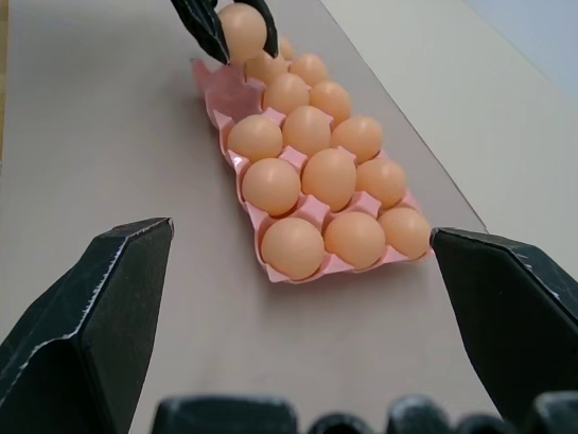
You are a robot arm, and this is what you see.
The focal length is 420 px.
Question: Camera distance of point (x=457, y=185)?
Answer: 40.2 centimeters

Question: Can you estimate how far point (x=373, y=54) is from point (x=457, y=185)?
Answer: 22.8 centimeters

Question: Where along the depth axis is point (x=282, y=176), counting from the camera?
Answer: 27.4 centimeters

